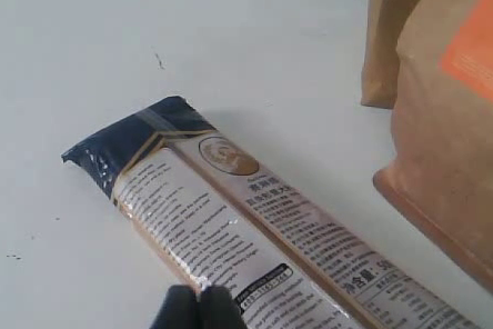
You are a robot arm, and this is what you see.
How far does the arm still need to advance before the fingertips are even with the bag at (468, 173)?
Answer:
The gripper's remaining advance to be level with the bag at (468, 173) is 0.147 m.
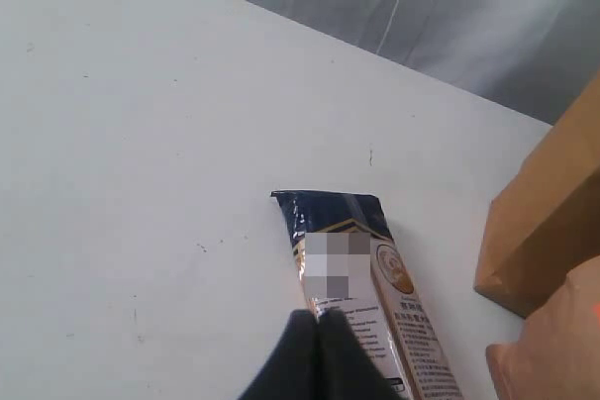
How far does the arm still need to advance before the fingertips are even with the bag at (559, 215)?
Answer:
The gripper's remaining advance to be level with the bag at (559, 215) is 0.219 m.
